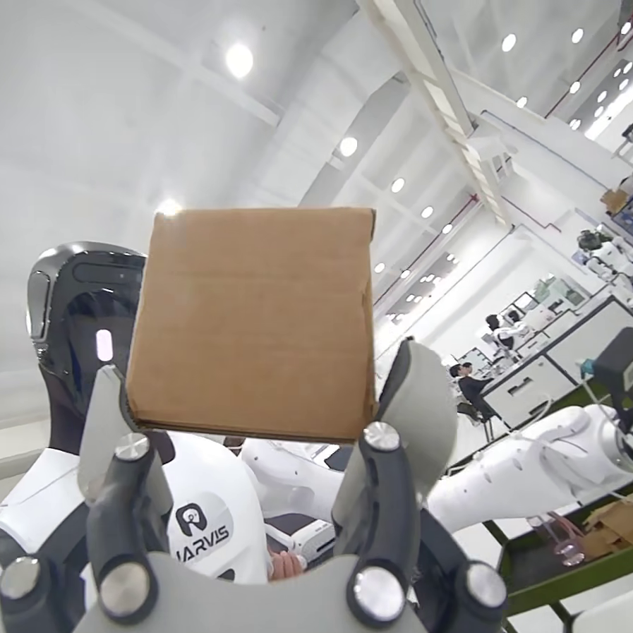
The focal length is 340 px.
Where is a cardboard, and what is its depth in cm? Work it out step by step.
Pixel: (252, 337)
Edges: (135, 325), (372, 325)
Span in pixels = 372 − 135 = 237 px
Physical span ≈ 7.9 cm
Depth = focal length × physical span / span in pixels = 340 × 7.9 / 237 = 11.3 cm
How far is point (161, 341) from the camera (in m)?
0.11
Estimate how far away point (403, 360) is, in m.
0.10
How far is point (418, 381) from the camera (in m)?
0.09
